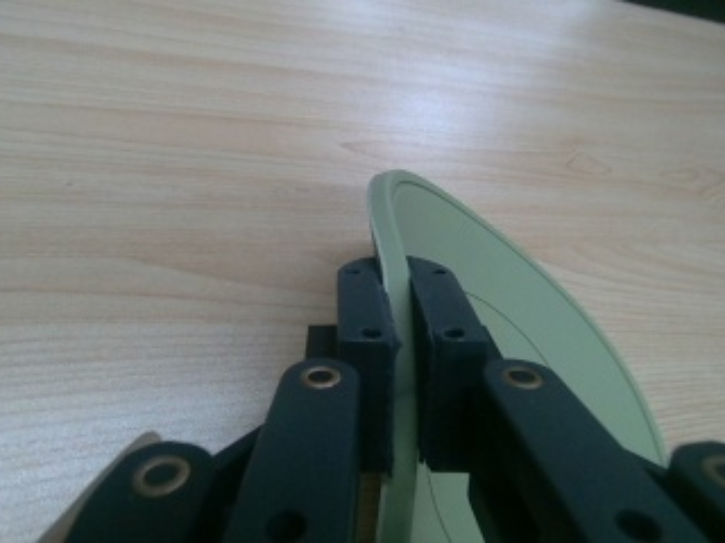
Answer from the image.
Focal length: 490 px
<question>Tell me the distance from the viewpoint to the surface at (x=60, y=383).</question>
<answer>~128 mm</answer>
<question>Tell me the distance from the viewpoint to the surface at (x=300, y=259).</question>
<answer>~175 mm</answer>
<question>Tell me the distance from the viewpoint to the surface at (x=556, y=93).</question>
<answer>~297 mm</answer>
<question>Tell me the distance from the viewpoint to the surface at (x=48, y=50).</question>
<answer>~184 mm</answer>
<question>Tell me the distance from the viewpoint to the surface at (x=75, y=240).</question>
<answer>~150 mm</answer>
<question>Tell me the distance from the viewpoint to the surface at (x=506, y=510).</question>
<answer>~69 mm</answer>
